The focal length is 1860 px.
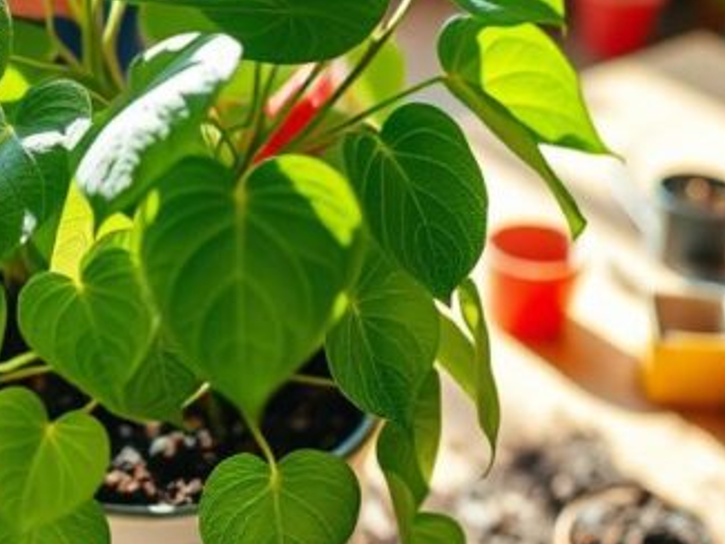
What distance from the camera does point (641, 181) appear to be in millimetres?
1408

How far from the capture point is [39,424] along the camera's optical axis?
70 cm

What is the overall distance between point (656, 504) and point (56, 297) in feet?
1.77

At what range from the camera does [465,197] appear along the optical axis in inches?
25.8

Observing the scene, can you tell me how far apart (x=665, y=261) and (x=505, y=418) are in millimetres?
223

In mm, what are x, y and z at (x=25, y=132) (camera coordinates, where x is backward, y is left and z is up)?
(-633, 116, 48)

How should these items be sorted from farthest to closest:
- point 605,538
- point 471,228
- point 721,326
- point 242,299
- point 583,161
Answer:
point 583,161 → point 721,326 → point 605,538 → point 471,228 → point 242,299

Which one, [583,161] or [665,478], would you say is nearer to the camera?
[665,478]

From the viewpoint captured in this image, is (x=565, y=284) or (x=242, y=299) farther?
(x=565, y=284)

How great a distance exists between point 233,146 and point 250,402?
0.58ft

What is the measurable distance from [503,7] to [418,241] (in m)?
0.11

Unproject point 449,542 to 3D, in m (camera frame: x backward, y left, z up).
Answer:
(-0.78, -0.04, -0.11)

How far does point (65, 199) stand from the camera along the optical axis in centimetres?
63

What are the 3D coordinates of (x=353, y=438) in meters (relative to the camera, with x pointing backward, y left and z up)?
(-0.82, 0.00, -0.07)

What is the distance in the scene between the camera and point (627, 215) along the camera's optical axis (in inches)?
54.5

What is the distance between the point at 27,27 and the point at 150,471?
0.20m

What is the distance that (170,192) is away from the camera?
57cm

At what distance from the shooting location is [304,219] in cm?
57

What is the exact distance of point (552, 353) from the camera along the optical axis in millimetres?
1232

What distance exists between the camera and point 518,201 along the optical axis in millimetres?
1366

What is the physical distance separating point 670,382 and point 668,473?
3.0 inches

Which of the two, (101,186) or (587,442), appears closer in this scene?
(101,186)

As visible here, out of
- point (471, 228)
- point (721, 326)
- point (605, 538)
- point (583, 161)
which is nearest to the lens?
point (471, 228)
